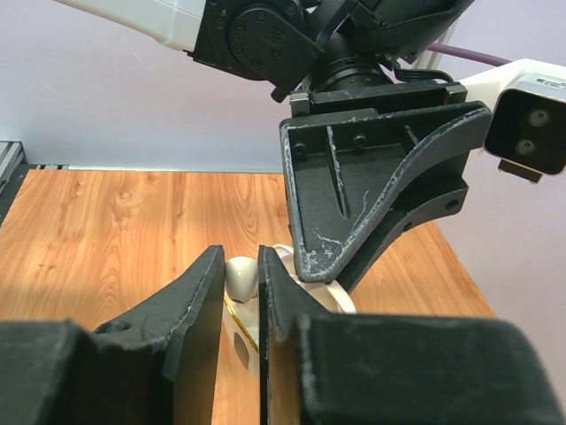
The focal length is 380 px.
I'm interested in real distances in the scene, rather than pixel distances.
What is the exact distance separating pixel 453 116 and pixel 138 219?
0.501 meters

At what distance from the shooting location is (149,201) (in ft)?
2.012

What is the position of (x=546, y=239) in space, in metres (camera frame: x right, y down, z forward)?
(0.326, 0.033, 0.495)

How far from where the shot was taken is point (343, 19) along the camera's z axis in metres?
0.231

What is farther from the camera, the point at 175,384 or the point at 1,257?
the point at 1,257

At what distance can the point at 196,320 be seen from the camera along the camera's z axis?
0.283 feet

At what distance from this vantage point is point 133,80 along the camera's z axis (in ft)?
2.073

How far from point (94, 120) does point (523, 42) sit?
0.682m

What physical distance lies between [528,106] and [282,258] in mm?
151

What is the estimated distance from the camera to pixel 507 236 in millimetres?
552

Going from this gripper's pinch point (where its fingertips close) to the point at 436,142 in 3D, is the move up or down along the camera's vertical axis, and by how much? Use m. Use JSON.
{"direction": "up", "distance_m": 0.049}

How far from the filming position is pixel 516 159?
221 millimetres

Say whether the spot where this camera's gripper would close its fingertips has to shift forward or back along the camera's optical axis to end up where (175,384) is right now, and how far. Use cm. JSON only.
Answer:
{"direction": "back", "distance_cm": 8.2}

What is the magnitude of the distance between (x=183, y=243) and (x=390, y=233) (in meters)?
0.422

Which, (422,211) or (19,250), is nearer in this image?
(422,211)

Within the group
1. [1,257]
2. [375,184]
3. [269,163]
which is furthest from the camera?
[269,163]

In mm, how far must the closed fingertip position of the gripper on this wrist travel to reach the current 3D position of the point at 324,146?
76

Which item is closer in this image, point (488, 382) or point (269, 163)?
point (488, 382)

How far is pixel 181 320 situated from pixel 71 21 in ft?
2.120

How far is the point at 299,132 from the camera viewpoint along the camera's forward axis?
186 millimetres

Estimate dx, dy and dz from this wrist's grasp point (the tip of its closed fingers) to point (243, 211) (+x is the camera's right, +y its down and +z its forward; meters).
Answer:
(-0.049, -0.019, 0.489)

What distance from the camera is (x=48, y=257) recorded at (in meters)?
0.495

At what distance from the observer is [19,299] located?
44.2 cm

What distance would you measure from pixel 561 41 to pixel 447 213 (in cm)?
40.2

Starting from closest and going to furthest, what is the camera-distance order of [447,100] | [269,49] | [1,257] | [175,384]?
[175,384], [447,100], [269,49], [1,257]

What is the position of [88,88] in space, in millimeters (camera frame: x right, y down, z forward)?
(-336, -215, 627)

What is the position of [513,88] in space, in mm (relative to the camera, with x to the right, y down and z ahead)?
(117, -63, 202)
